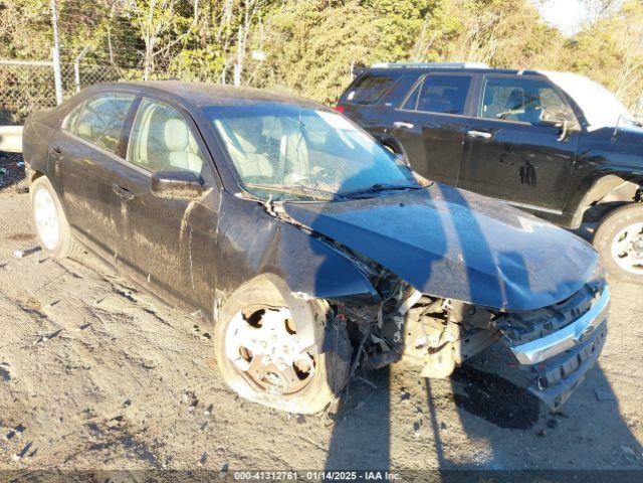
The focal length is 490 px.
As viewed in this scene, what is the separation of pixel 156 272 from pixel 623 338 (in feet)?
11.8

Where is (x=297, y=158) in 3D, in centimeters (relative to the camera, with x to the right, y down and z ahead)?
(-16, -55, 324)

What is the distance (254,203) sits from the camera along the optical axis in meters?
2.70

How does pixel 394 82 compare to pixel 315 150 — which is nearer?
pixel 315 150

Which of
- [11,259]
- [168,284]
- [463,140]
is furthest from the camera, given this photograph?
[463,140]

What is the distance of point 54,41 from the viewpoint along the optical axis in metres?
7.90

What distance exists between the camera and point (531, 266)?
8.11 feet

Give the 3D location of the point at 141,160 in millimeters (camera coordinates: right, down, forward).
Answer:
(-1238, -555, 3348)

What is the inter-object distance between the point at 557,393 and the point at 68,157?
12.5 feet

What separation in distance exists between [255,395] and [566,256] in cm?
187

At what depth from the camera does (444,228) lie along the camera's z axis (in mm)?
2684

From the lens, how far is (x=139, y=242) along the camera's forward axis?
10.8ft

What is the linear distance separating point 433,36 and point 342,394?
15.1m

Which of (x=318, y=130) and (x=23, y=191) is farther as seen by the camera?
(x=23, y=191)

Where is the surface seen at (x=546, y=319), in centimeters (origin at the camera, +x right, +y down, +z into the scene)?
(112, 39, 242)

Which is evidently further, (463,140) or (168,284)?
(463,140)

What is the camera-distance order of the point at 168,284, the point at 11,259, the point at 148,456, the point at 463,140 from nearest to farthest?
the point at 148,456 → the point at 168,284 → the point at 11,259 → the point at 463,140

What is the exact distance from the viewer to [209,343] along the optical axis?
11.0ft

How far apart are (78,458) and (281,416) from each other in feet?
3.33

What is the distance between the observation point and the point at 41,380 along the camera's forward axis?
111 inches

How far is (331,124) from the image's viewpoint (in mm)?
3770

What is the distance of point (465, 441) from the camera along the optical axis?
103 inches

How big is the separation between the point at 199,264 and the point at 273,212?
61 cm
